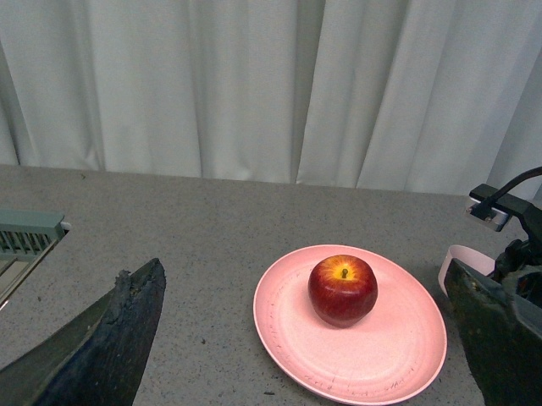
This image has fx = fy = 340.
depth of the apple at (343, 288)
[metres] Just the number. 0.372
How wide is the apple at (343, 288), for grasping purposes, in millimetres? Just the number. 77
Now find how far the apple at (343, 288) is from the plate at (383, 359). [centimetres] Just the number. 9.3
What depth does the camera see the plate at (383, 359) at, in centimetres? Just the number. 37.4
